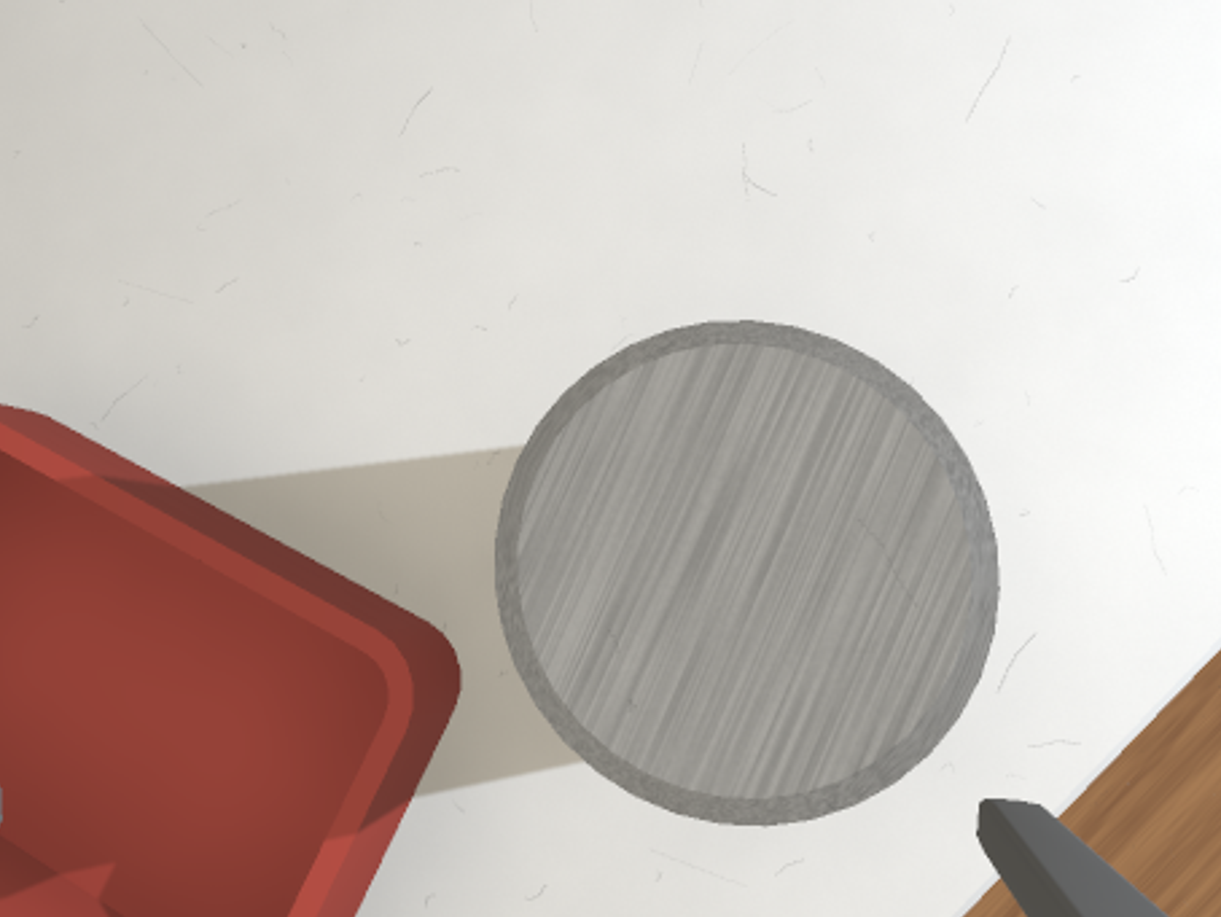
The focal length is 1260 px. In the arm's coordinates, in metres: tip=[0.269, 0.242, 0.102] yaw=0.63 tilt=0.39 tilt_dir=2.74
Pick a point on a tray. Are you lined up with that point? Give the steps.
Tray: at (92, 719)
Where the gripper would land: (573, 739)
Offset right in the image ≈ -0.134 m
Offset up in the image ≈ -0.015 m
Image right, in the arm's axes = (cos(yaw), sin(yaw)) = (cos(0.63), sin(0.63)) = (0.808, 0.589)
Image up, in the arm's axes = (-sin(yaw), cos(yaw)) = (-0.589, 0.808)
Move = offset right × image right + offset up × image up = -0.134 × (0.808, 0.589) + (-0.015) × (-0.589, 0.808) = (-0.099, -0.091) m
New position = tip + move = (0.269, 0.242) + (-0.099, -0.091) = (0.170, 0.151) m
Distance to move = √((-0.099)² + (-0.091)²) = 0.134 m
Lined up (within 0.02 m)? 0.134 ≥ 0.02, so no
